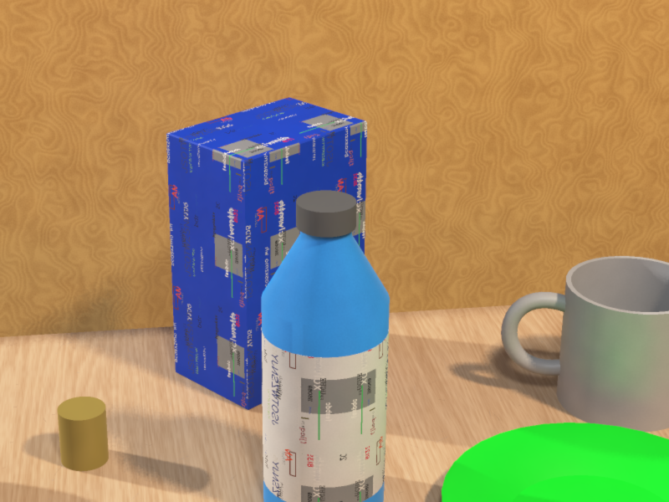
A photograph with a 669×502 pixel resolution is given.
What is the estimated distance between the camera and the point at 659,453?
31.46 inches

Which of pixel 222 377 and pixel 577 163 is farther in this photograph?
pixel 577 163

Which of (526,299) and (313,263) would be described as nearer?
(313,263)

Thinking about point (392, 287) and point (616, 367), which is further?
point (392, 287)

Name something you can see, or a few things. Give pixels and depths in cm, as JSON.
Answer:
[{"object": "box", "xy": [247, 226], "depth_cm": 81.7}, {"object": "mug", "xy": [606, 341], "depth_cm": 82.9}]

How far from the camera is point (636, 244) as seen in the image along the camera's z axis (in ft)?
3.790

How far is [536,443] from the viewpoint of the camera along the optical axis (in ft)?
2.651

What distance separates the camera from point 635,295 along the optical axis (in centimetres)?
89.7

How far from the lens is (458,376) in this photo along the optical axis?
90.7 centimetres

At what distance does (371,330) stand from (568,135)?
446 mm

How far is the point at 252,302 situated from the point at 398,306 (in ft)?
1.049

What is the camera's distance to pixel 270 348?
2.369 feet

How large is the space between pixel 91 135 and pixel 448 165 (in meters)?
0.272

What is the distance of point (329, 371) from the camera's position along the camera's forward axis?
71.1 cm

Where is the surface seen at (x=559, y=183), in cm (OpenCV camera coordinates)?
(17.6, -5.3, 112.2)

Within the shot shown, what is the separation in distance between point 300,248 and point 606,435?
0.227 meters

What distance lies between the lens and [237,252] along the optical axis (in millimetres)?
827

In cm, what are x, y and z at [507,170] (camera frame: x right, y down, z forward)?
(13.4, -6.3, 111.0)
